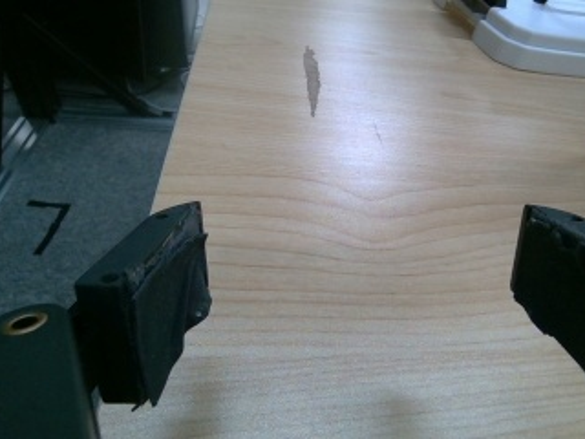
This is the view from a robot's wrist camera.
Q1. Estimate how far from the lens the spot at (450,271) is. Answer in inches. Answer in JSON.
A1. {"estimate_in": 6.2}

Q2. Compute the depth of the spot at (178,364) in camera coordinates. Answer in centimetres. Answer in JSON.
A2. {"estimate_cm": 12.3}

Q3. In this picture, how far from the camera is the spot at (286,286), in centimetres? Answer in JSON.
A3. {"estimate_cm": 14.6}

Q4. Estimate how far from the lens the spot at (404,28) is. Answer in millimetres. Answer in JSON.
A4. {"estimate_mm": 341}

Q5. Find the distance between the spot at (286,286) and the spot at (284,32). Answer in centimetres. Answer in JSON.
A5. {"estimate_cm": 22.9}

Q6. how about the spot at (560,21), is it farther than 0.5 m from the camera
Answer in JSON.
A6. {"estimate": false}

